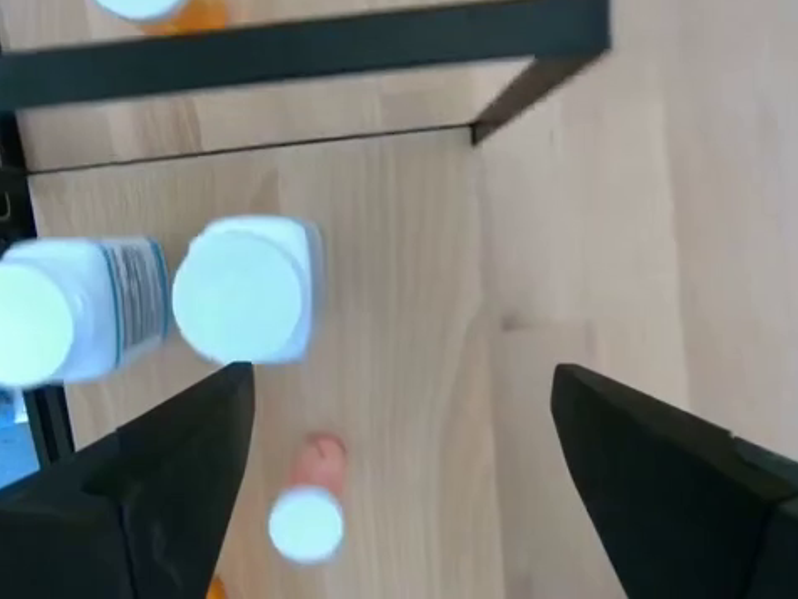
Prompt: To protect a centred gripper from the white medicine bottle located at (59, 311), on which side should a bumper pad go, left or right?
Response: left

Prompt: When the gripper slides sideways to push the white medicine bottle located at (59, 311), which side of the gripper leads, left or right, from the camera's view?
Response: left

